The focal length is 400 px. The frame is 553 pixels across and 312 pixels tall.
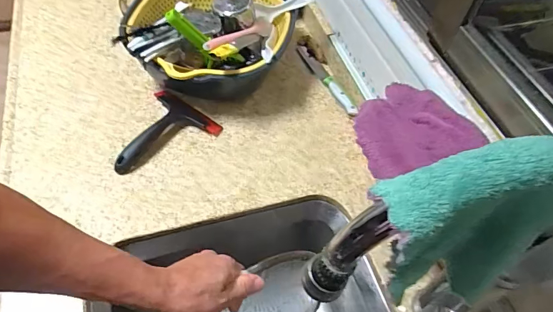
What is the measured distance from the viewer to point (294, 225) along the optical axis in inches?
25.11

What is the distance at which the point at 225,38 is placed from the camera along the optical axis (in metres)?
0.640

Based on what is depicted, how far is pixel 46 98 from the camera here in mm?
704

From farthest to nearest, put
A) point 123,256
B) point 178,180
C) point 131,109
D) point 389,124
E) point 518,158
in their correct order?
point 131,109 → point 178,180 → point 389,124 → point 123,256 → point 518,158

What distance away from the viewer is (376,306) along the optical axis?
22.38 inches

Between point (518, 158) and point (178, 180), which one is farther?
point (178, 180)

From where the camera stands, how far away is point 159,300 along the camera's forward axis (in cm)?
38.3

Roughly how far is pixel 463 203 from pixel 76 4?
933 millimetres

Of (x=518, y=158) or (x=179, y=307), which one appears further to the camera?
(x=179, y=307)

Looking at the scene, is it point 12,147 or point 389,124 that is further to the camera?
point 12,147

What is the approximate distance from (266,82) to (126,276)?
483 mm

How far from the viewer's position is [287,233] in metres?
0.642

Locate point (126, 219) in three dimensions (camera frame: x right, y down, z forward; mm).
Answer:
(-217, 91, 581)

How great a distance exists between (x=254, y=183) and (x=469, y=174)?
1.451 ft

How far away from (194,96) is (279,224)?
0.272 meters

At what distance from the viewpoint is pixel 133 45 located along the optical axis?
630 millimetres

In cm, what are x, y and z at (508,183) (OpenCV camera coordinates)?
(12.2, 1.5, 21.2)

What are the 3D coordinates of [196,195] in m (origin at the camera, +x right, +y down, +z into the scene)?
(-0.121, 0.059, 0.611)

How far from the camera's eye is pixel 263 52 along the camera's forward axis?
0.682 metres

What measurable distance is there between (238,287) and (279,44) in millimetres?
401

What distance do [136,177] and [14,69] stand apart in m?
0.344

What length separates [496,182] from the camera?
0.693 ft

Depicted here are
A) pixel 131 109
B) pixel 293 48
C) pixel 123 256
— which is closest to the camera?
pixel 123 256
